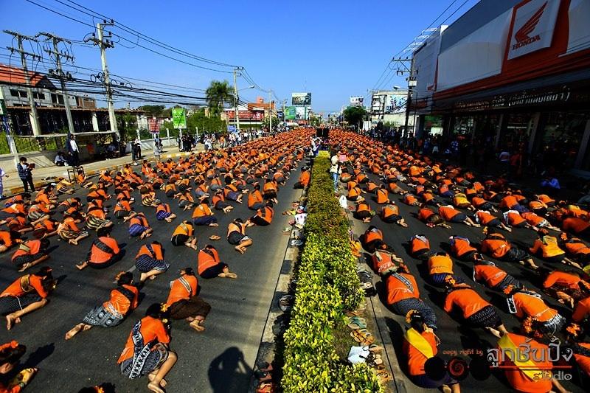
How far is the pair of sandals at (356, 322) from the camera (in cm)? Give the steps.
Opposite edges: (346, 322), (366, 322)
Real size ≈ 35.8 cm
Apparent size = 366 - 346 = 20 px
Focal length ≈ 290 px
Depth = focal length * real size / apparent size = 290 * 35.8 / 20 = 519.1 cm
